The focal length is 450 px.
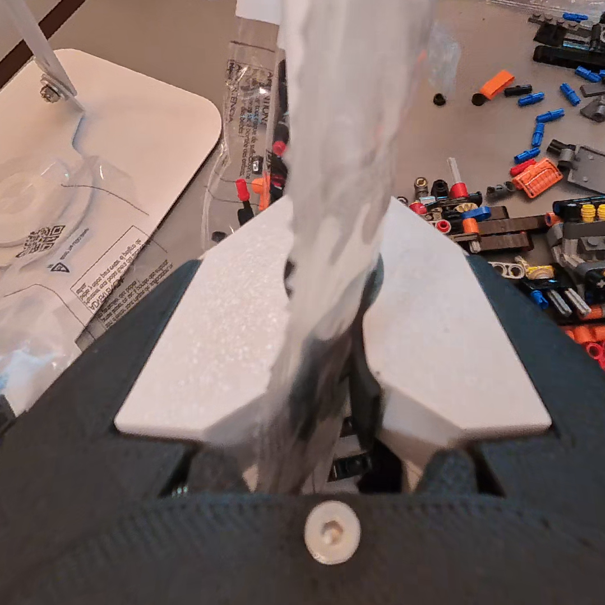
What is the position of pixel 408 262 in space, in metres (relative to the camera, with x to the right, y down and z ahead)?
(0.023, -0.009, 0.092)

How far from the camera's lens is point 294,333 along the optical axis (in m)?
0.08

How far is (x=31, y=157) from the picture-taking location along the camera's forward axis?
28.6 cm

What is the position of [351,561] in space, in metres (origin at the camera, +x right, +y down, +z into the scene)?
(0.006, 0.026, 0.053)

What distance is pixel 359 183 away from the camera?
0.226ft

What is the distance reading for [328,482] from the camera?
0.22 metres

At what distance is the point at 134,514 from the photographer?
0.192ft

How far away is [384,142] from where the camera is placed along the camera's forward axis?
64mm

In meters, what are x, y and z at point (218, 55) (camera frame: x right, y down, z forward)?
(-0.059, -0.179, 0.300)

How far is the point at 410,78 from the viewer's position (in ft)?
0.20

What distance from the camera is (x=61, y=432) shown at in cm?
7.0

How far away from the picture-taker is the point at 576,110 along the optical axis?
0.814 ft
